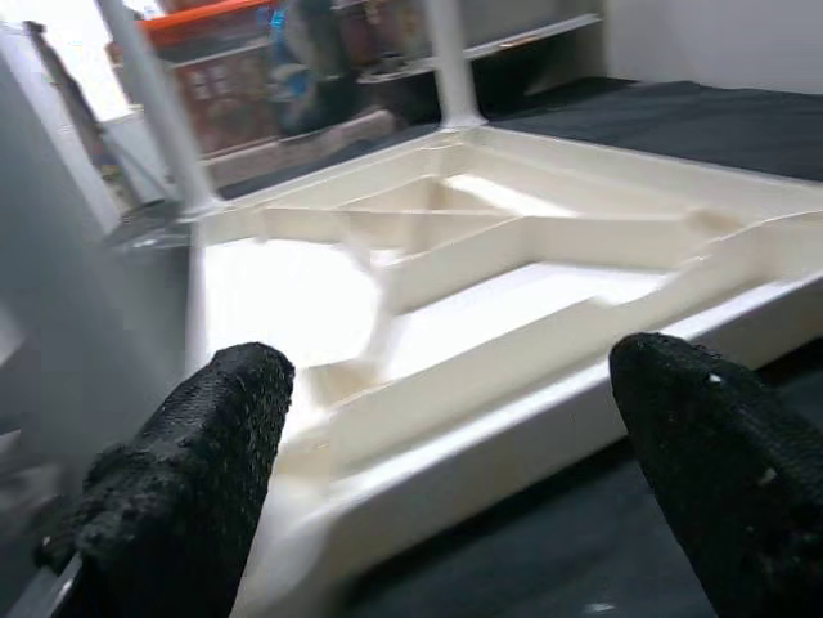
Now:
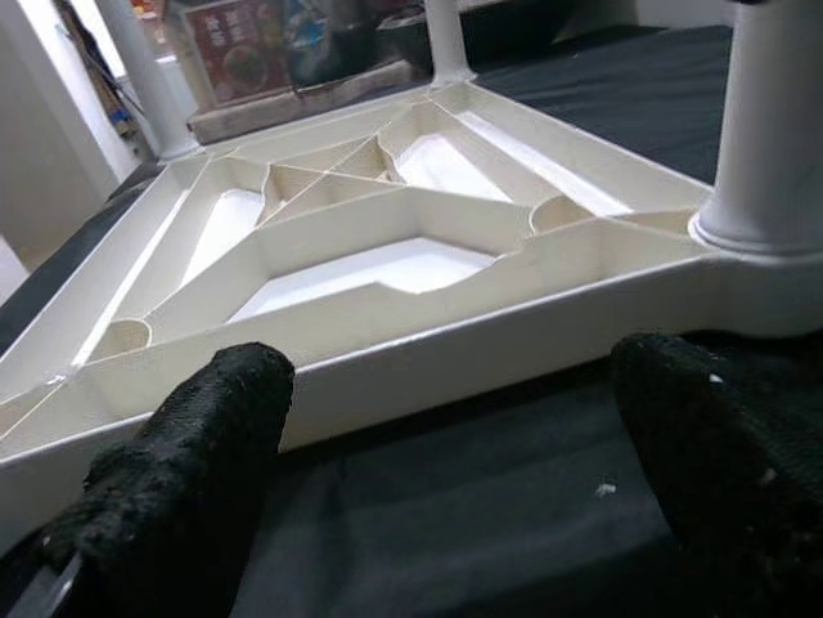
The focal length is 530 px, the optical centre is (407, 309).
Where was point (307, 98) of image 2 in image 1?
[292, 147]
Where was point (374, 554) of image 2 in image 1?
out of view
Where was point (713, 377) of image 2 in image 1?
on the gripper
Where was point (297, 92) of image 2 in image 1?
[282, 141]
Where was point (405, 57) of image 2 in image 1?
[387, 107]
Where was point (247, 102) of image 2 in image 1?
[232, 152]
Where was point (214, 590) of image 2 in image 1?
on the gripper
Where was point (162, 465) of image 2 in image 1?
on the gripper
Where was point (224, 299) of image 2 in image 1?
hidden
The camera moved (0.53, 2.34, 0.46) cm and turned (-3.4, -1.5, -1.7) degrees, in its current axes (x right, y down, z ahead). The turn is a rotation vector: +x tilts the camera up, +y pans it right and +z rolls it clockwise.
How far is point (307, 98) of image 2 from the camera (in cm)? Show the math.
In image 1: (292, 147)
Lens distortion: small
With the camera's turn undone = (292, 147) rotated by (3.4, 1.5, 1.7) degrees = (310, 110)
Parallax in y = 110 - 98 = 12 px
Pixels from centre = 110 - 309 = -199 px
Depth = (focal length × move down - pixels from centre × move ahead) / parallax = (530 × 2.34 - (-199) × 0.46) / 12 = (1240.2 - (-91.54)) / 12 = 1331.74 / 12 = 111.0 cm
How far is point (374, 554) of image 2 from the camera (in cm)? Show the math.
In image 1: out of view, so can't triangulate
Depth ≈ 15.9 cm
